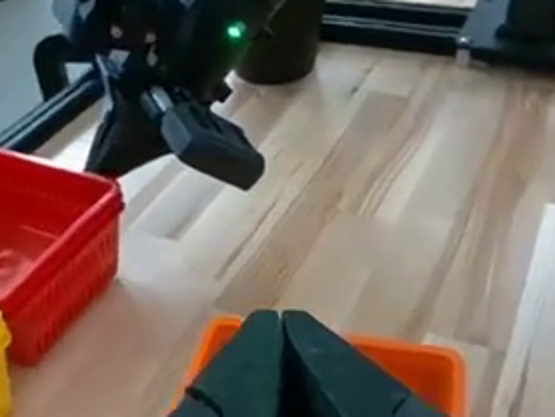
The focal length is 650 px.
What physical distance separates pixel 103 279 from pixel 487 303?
24.4 centimetres

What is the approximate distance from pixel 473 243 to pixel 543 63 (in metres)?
0.251

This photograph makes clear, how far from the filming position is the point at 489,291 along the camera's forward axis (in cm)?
41.0

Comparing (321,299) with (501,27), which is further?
(501,27)

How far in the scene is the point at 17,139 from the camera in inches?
21.93

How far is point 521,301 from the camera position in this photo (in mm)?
402

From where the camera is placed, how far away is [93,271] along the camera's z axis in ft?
1.327

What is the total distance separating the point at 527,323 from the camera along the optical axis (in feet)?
1.273

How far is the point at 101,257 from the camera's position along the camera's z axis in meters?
0.409

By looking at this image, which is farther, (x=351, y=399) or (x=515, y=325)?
(x=515, y=325)

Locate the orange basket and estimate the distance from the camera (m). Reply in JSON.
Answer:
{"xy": [435, 379], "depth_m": 0.284}

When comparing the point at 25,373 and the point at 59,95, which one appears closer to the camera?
the point at 25,373

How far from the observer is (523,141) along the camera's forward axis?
53.8cm

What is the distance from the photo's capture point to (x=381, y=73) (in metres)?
0.645

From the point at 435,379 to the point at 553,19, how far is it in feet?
1.458

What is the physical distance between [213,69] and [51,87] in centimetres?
38.4

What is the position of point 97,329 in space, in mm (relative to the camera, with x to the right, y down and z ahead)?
(-115, 77, 401)

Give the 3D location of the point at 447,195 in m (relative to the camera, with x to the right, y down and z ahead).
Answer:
(0.123, -0.009, 0.487)
